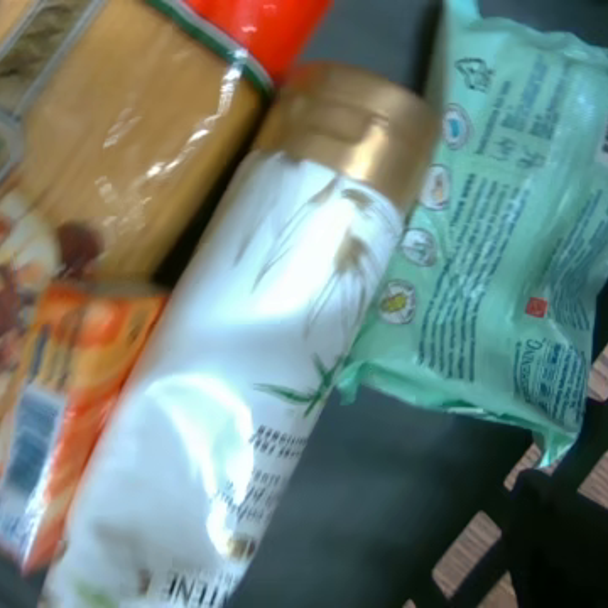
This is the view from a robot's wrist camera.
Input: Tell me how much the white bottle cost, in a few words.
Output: Can't tell from the photo.
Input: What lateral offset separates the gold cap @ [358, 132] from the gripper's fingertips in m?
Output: 0.032 metres to the right
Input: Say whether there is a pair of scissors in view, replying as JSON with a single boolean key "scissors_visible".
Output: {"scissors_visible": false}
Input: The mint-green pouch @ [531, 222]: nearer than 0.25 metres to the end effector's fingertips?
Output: yes
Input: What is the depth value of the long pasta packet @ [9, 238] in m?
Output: approx. 0.156 metres
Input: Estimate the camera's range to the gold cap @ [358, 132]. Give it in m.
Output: approx. 0.133 metres
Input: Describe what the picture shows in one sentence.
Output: A white bottle with a gold cap lies on a dark surface between a mint-green package and, on the other side, a clear packet of what looks like spaghetti and a small orange packet.
